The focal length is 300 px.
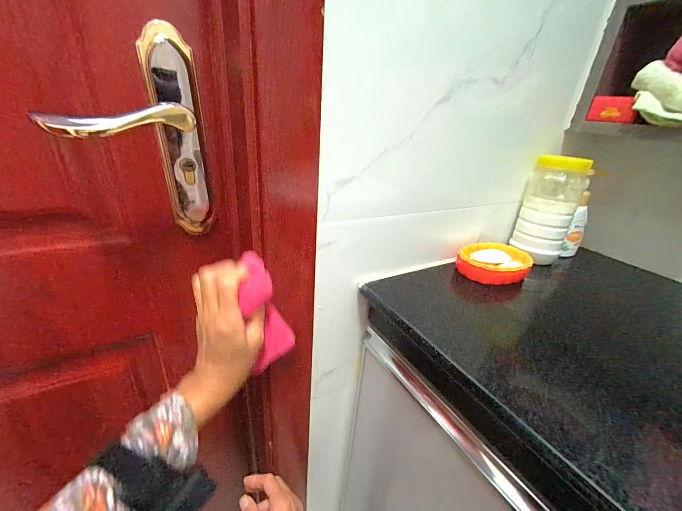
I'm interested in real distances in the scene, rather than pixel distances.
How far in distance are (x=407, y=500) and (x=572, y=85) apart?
95.8 cm

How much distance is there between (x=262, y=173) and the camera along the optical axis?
11.56 inches

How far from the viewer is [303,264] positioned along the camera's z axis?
35.1 centimetres

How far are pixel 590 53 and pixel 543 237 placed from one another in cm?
29.3

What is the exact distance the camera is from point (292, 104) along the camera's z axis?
274 mm

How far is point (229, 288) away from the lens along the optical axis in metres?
0.296

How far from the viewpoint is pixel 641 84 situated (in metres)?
0.429

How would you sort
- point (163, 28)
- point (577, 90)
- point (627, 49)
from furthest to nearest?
point (577, 90) > point (627, 49) > point (163, 28)

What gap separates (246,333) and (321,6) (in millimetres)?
311

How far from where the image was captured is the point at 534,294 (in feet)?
1.931

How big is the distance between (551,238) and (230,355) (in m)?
0.535

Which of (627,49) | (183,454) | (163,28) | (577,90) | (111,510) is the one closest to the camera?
(111,510)

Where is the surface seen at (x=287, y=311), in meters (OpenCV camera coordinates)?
(-0.065, 0.068, 0.366)

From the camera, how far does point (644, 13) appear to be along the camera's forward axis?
0.411m

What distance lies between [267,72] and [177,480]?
0.368m

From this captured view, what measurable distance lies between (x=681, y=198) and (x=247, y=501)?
1.004m

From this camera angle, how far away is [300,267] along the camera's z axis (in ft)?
1.149

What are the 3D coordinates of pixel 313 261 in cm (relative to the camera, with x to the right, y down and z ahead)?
(-3.3, 0.6, 35.9)

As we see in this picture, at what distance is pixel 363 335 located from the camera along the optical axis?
1.561ft

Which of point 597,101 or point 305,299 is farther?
point 597,101

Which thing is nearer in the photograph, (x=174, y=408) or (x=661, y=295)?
(x=174, y=408)

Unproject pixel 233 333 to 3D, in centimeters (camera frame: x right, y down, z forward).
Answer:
(-10.6, 7.7, 29.7)
